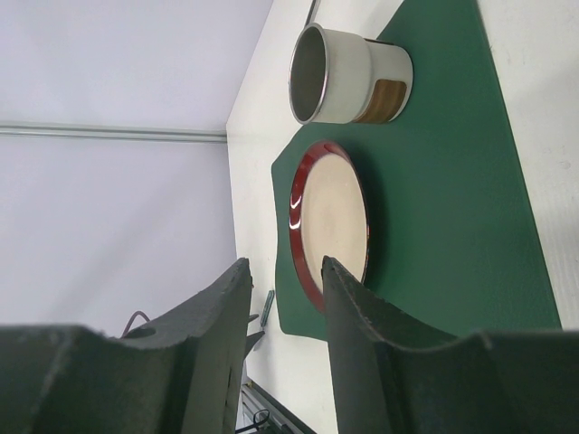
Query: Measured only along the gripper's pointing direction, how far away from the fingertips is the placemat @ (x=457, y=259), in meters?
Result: 0.058
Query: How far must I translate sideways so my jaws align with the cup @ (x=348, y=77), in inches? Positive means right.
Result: 1.7
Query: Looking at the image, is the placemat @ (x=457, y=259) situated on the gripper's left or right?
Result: right
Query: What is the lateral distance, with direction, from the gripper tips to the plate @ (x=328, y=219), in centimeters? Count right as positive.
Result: 4.7
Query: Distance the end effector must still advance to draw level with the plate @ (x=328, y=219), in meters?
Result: 0.187
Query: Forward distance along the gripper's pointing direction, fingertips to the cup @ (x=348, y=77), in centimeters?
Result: 16.7
